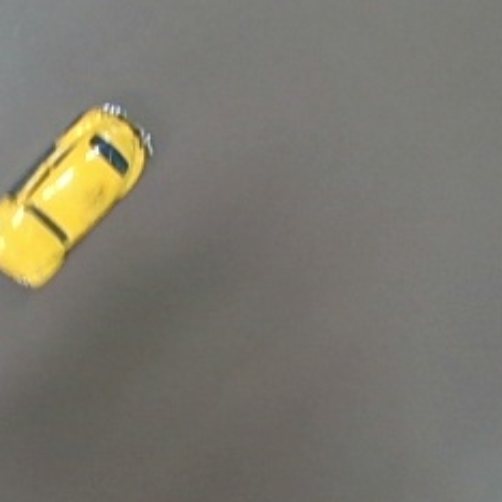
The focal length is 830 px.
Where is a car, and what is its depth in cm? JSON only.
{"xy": [67, 198], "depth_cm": 43.7}
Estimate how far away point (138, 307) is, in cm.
50.1
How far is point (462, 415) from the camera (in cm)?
57.0
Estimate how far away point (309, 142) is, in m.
0.497
